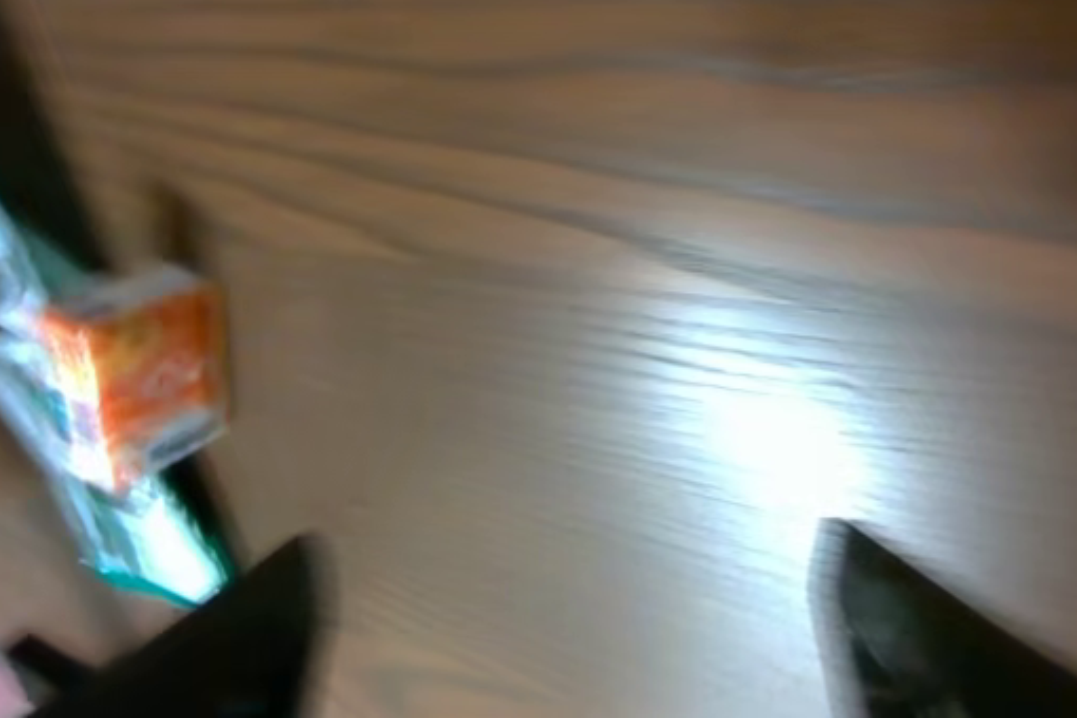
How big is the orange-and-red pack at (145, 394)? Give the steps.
True span ≈ 7.5 cm
Opposite edges: (123, 279), (160, 468)
Apparent span = √((160 − 123)² + (468 − 279)²) = 193 px
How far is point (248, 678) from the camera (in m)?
0.072
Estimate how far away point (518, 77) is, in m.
0.167
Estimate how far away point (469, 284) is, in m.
0.201
